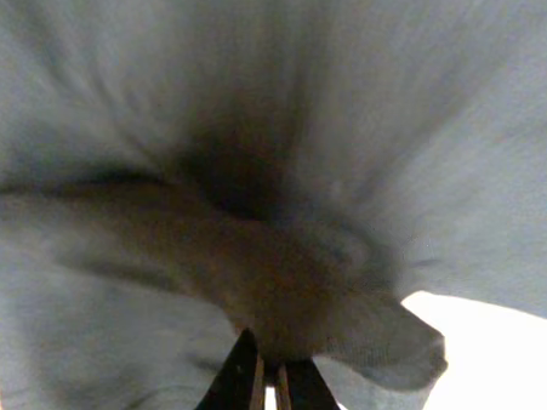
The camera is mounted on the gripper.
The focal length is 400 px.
### I'm checking: point (x=369, y=18) further than 20 centimetres from the camera? Return a boolean.
False

### I'm checking: point (x=486, y=239) further than 6.9 centimetres from the camera? Return a boolean.
True

### I'm checking: point (x=437, y=336) further than 10 centimetres from the camera? Return a boolean.
True

### I'm checking: point (x=417, y=214) further than 24 centimetres from the camera? Return a boolean.
False

### I'm checking: point (x=377, y=69) further than 23 centimetres from the camera? Return a boolean.
False

### I'm checking: point (x=13, y=268) further than 20 centimetres from the camera? Return a boolean.
False

